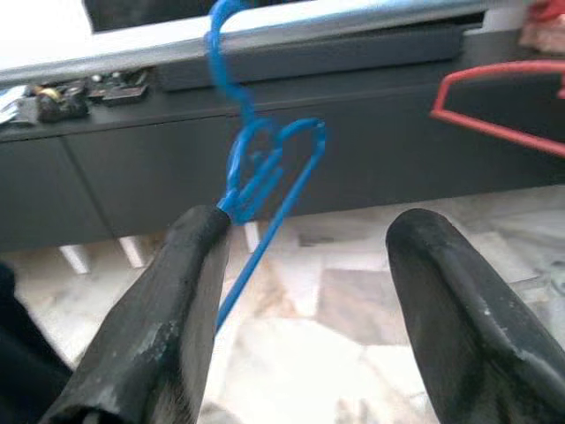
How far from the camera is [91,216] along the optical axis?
935 mm

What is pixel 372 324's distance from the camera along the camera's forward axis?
3.108 feet

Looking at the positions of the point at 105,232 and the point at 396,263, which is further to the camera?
the point at 105,232

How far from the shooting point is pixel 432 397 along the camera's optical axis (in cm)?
7.6

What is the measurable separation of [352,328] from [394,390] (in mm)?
181

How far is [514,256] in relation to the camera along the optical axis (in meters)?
1.117

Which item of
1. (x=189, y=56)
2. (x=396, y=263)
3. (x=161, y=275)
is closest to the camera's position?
(x=161, y=275)

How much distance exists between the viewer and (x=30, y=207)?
2.965 ft

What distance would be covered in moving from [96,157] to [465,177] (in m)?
0.947

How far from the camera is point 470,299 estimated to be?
6.3 cm

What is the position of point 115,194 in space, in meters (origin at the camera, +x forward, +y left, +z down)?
(0.903, 0.432, -0.054)

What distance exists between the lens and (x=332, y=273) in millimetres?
1092

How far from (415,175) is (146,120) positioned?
2.240 ft

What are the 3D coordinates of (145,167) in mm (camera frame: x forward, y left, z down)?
(865, 339, -119)

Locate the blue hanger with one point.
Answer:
[266,167]

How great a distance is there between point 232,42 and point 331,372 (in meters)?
0.810

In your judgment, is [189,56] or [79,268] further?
[79,268]

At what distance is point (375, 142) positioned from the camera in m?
0.860
